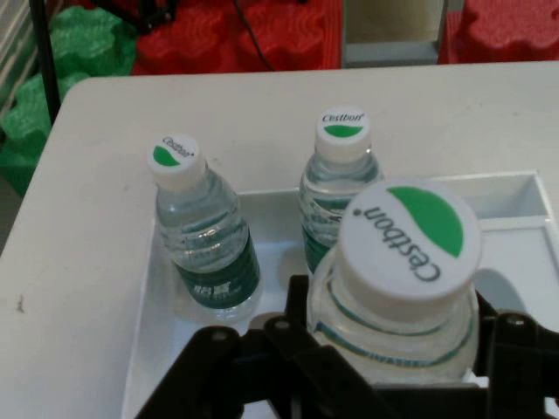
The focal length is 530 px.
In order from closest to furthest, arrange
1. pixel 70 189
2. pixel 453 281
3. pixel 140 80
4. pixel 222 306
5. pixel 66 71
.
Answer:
pixel 453 281 < pixel 222 306 < pixel 70 189 < pixel 140 80 < pixel 66 71

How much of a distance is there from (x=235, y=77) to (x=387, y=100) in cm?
18.3

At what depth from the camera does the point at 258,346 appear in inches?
5.37

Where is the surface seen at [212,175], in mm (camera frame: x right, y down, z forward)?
(-43, -21, 335)

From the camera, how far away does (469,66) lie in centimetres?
59.8

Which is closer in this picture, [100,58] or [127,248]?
[127,248]

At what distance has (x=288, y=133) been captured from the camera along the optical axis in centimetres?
57.1

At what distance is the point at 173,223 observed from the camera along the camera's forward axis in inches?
13.16

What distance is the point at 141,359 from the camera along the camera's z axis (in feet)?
1.215

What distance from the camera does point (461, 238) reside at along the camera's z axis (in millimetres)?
128

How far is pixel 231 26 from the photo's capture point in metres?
0.943

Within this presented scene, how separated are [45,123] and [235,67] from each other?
34.1 centimetres

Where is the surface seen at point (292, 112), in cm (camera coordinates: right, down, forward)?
(1.4, -10.9, 58.9)

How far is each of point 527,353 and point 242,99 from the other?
20.87 inches

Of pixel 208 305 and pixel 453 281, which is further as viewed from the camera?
pixel 208 305

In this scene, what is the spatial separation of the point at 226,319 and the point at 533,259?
0.780 ft

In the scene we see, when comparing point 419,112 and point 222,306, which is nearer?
point 222,306

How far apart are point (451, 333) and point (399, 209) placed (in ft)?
0.119

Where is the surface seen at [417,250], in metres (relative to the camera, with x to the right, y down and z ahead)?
(0.033, 0.010, 0.127)

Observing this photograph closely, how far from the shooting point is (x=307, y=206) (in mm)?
353

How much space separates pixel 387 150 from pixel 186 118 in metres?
0.230

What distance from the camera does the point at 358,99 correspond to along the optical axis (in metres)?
0.589

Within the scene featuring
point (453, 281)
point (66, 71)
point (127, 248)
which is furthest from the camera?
point (66, 71)
